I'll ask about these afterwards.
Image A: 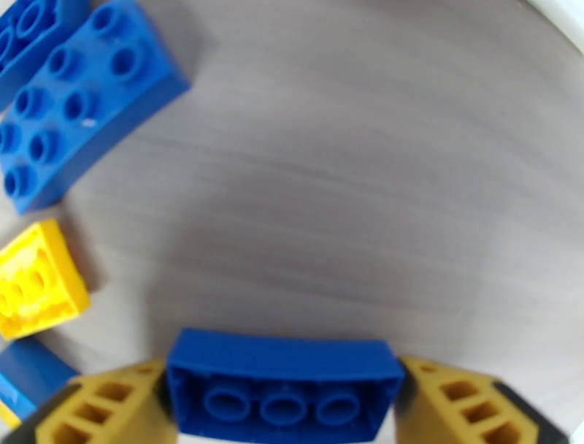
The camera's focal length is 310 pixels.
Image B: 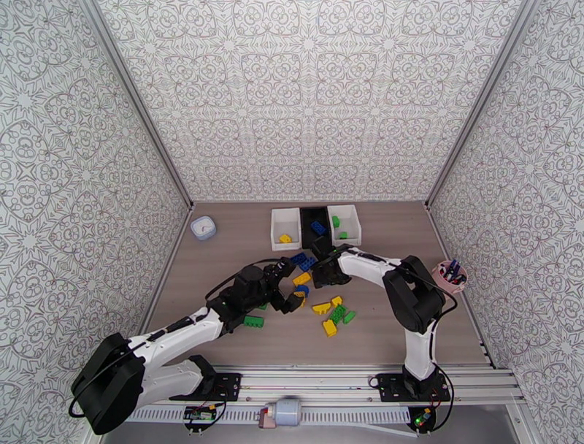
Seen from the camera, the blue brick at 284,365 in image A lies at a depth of 7.3 centimeters.
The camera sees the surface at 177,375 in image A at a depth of 7.1 centimeters.
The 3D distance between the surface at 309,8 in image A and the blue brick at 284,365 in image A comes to 9.8 centimeters.
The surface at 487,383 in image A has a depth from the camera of 6.1 centimeters.
